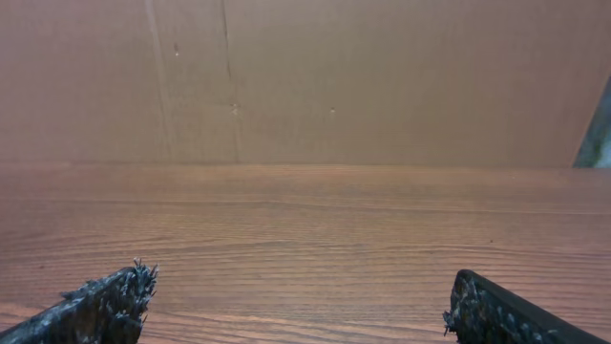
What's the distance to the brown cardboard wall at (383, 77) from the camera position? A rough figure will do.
Approximately 22 in.
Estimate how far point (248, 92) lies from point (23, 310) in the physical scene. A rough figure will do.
Approximately 17 in.
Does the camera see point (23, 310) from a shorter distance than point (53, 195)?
Yes.
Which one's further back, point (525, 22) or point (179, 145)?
Point (179, 145).
